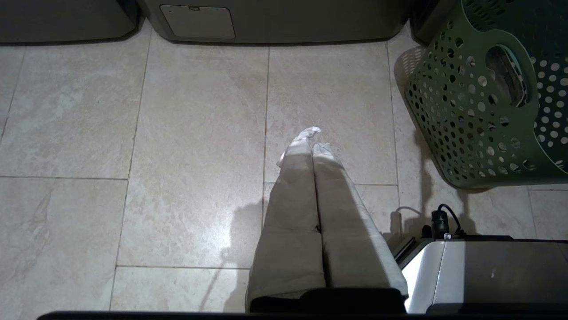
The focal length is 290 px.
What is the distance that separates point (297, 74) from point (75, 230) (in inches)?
25.92

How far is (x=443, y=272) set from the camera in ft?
1.46

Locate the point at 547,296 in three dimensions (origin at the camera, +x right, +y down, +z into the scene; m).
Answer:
(0.397, 0.203, 0.440)

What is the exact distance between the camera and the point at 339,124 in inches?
29.45

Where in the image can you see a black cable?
[452, 213]

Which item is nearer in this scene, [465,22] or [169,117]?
[465,22]

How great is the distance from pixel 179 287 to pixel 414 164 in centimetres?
62.6

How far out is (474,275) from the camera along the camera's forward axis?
0.44m

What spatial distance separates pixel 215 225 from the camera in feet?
2.21

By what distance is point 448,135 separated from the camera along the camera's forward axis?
63.3 cm

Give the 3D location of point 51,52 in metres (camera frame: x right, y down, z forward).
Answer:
(-0.619, -0.291, 0.764)

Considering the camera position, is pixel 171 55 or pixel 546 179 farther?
pixel 171 55

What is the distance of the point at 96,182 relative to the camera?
0.69m

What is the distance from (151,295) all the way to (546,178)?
0.77 metres

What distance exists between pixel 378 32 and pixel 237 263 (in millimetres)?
677

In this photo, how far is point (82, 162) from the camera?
2.295 ft

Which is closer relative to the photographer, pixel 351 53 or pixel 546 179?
pixel 546 179

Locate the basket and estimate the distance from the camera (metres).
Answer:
(479, 124), 0.536 metres

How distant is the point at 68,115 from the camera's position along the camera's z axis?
726 millimetres
